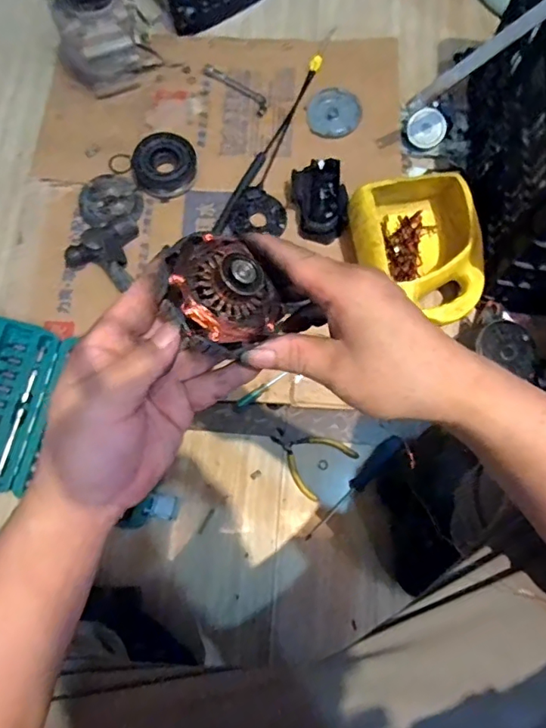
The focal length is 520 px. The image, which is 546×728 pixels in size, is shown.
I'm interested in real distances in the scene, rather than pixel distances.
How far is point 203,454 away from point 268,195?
0.448 m

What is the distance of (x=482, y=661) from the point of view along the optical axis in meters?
0.356

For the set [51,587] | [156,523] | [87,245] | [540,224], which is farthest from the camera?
[87,245]

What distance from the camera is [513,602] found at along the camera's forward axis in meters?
0.357

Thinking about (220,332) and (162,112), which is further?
(162,112)

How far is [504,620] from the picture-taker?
35.7cm

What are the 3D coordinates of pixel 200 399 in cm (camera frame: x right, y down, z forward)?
(-4.4, 2.2, 31.7)

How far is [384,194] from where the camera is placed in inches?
31.17

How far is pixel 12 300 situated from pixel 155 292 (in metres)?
0.635

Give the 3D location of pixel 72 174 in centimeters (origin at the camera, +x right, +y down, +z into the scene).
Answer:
(-35.3, -33.2, 92.3)

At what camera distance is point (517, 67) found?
31.59 inches

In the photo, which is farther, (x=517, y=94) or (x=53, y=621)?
(x=517, y=94)

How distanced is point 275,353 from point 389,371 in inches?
2.63

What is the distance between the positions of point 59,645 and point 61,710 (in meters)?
0.084

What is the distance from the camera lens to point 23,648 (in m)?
0.255

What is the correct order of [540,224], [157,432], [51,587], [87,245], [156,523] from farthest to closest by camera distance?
1. [87,245]
2. [156,523]
3. [540,224]
4. [157,432]
5. [51,587]

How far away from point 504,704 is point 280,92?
3.175 feet

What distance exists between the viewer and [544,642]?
345mm

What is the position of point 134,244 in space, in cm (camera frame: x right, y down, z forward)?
(-22.9, -19.6, 86.5)

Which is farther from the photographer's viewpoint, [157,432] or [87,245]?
[87,245]

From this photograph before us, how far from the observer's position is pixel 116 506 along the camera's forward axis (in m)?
0.289

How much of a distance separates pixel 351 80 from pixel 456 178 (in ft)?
1.094

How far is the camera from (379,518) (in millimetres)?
746
